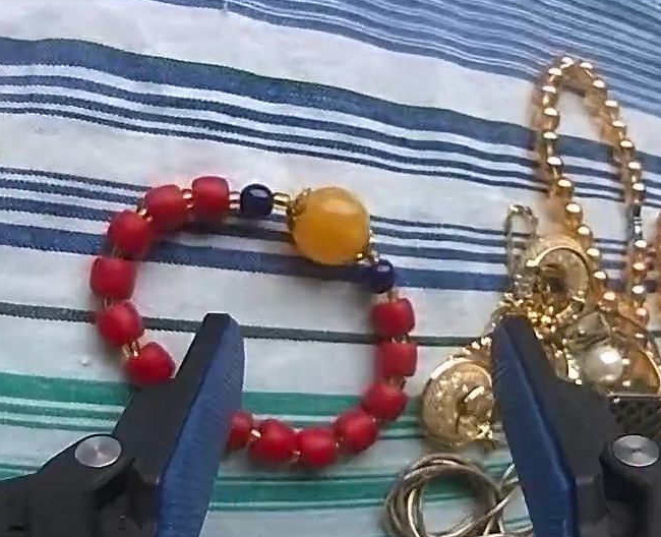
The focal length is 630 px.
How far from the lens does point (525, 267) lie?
6.24 inches

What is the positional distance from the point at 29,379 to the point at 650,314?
6.74 inches

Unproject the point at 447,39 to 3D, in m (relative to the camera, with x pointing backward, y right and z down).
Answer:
(-0.163, 0.032, -0.063)

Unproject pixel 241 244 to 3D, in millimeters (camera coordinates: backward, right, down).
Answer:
(-139, -20, -5)

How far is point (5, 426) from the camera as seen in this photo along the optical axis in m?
0.119

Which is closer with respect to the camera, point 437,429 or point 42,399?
point 42,399

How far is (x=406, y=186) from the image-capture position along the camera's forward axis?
0.155m

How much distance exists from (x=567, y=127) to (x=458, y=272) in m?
0.059

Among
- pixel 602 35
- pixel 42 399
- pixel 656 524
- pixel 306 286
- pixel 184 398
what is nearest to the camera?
pixel 656 524

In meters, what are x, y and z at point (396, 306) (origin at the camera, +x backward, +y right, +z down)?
(-0.145, 0.015, 0.009)

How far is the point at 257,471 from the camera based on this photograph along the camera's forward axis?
0.137 m

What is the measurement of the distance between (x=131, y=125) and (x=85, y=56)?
0.065 feet

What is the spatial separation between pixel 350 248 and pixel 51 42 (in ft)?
0.274

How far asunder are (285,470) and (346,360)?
0.030 metres

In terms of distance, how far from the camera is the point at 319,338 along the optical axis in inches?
5.67

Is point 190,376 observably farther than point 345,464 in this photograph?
No

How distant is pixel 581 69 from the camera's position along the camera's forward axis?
17.4 centimetres

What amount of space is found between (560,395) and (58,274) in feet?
0.331

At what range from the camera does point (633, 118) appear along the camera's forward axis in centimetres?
18.5

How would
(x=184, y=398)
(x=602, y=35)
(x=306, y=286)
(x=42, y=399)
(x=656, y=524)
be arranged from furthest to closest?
(x=602, y=35), (x=306, y=286), (x=42, y=399), (x=184, y=398), (x=656, y=524)

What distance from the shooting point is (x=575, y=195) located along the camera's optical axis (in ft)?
0.557

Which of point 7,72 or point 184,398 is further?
point 7,72

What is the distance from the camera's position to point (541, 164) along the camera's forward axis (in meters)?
0.169
